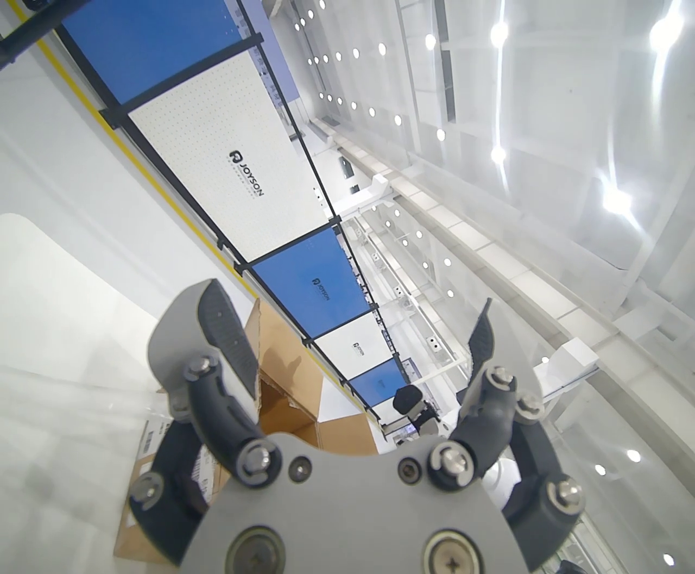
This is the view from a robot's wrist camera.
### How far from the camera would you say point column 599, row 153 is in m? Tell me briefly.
Roughly 3.72 metres.

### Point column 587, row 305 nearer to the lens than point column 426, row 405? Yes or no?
no

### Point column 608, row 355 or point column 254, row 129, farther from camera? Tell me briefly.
Point column 608, row 355, I'd say.

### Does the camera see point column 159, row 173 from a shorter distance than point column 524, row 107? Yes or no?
yes

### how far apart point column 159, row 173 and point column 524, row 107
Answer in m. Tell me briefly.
My estimate is 5.65 metres.

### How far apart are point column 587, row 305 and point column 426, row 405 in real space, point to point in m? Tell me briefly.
Around 6.27 metres.

